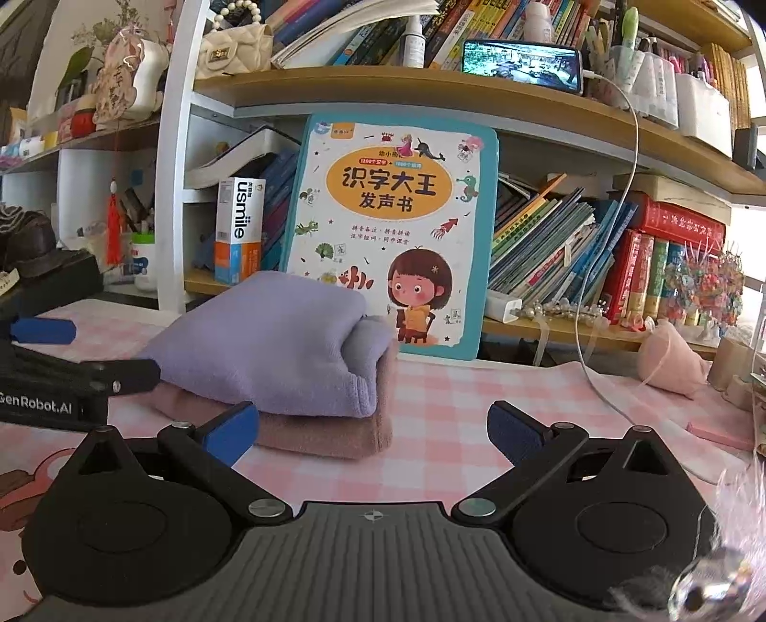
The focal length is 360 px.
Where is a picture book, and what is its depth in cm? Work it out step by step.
Location: (392, 219)
Edge pixels: (288, 218), (490, 244)
Span in pixels = sqrt((490 - 288)**2 + (244 - 218)**2) = 204 px
Real span ~ 23.6 cm
Distance = focal length * real span / span in pixels = 360 * 23.6 / 204 = 41.6 cm
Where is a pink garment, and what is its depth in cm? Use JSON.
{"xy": [669, 366], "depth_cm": 30.4}
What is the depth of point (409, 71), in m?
0.333
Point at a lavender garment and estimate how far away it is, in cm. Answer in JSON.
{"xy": [291, 344], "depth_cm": 26.1}
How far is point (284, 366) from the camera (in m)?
0.229
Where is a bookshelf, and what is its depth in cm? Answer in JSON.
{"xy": [488, 100], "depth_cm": 36.4}
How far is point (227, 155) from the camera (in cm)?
41.7
